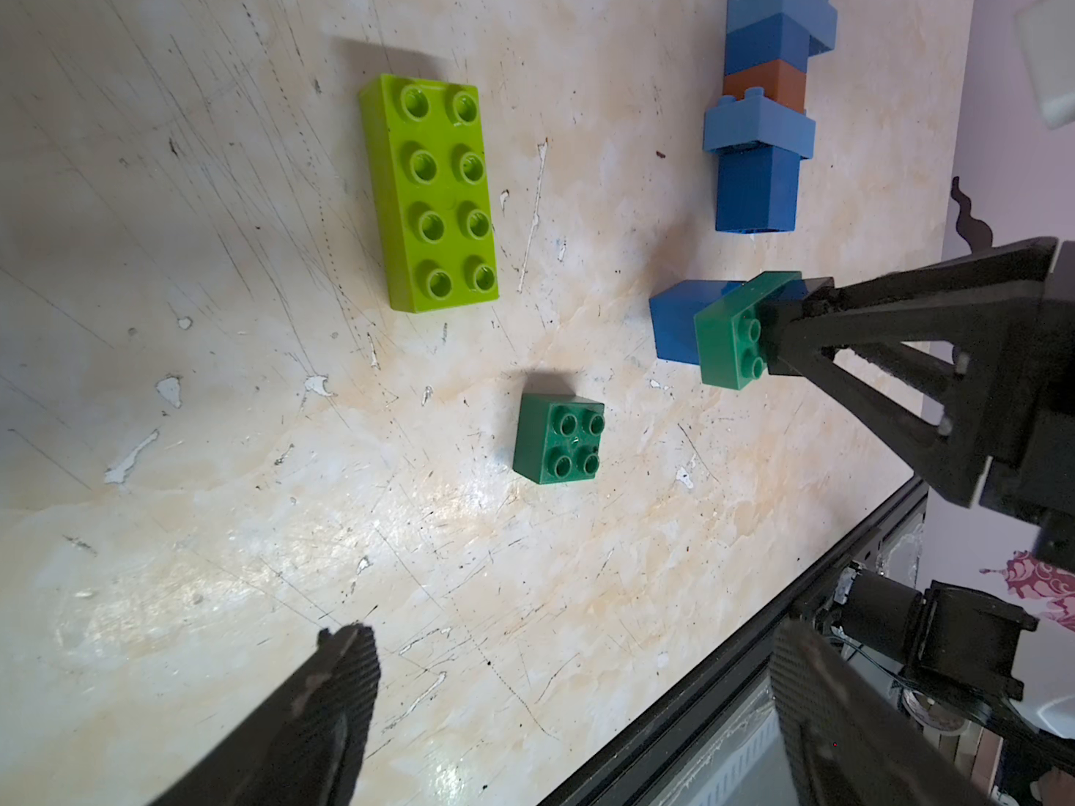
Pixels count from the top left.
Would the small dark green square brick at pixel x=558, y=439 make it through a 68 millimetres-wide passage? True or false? true
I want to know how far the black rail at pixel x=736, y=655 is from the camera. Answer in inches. approximately 14.5 inches
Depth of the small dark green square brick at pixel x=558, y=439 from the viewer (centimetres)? approximately 19.8 centimetres
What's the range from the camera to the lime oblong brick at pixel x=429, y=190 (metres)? approximately 0.149 metres
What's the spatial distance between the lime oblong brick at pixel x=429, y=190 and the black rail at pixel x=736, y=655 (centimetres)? approximately 37.2 centimetres
